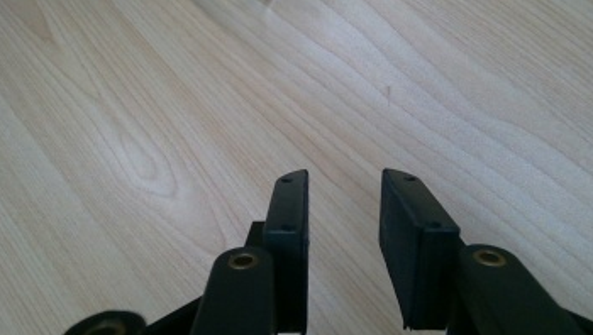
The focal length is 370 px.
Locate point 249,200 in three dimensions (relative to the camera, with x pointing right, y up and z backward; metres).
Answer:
(-0.021, -0.015, -0.166)

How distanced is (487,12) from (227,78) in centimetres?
12.6

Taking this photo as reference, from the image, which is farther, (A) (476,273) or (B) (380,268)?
(B) (380,268)

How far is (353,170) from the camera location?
16.1cm

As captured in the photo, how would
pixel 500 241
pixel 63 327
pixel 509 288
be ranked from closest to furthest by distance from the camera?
pixel 509 288
pixel 500 241
pixel 63 327

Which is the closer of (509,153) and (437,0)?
(509,153)

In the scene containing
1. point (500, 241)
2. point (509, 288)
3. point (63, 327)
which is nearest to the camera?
point (509, 288)

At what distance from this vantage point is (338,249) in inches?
6.07

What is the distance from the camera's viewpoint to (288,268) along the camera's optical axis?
0.075m

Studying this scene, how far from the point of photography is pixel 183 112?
0.182 m

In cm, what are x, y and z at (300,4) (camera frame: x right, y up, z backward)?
(0.2, 8.2, -18.5)

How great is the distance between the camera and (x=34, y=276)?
0.578 ft

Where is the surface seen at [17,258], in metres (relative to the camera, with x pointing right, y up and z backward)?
(-0.132, -0.043, -0.180)

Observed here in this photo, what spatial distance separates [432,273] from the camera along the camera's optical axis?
0.073m

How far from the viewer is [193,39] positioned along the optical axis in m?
0.191

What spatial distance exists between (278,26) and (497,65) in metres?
0.104

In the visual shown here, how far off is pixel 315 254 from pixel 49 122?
153 millimetres

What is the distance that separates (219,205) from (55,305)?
0.088m

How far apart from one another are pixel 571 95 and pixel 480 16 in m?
0.054

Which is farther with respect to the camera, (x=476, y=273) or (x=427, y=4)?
(x=427, y=4)

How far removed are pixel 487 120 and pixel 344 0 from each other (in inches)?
3.51

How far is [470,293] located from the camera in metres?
0.062

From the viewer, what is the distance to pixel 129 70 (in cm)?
19.4
